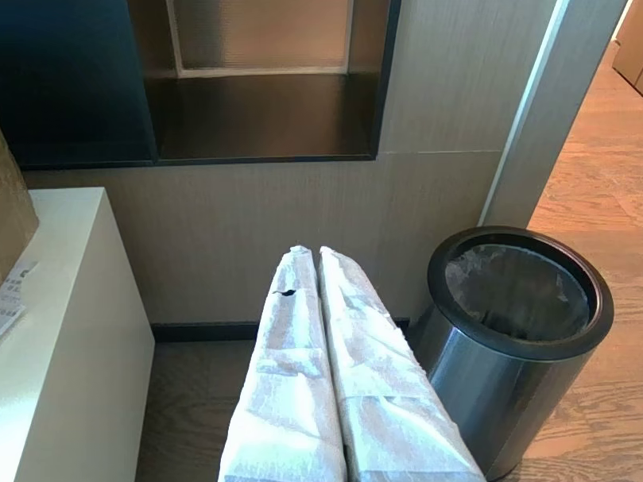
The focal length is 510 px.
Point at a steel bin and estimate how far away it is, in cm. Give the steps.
Position in the image: (500, 395)
Opposite edges: (430, 295), (567, 390)
Span in pixels = √((567 - 430)² + (390 - 295)²) = 167 px
Physical span ≈ 19.3 cm
Distance = focal length × physical span / span in pixels = 510 × 19.3 / 167 = 58.9 cm
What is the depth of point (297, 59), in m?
0.814
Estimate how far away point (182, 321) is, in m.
0.905
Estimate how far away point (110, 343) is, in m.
0.582
